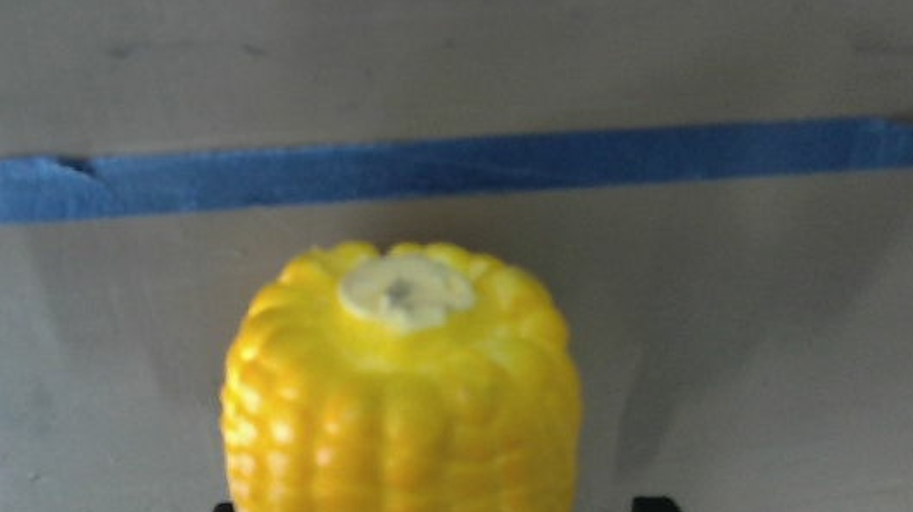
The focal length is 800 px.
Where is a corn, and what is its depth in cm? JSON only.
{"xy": [401, 418], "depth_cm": 9.4}
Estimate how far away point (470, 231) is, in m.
0.129
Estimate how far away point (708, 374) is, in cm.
15.2
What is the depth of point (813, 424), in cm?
16.3
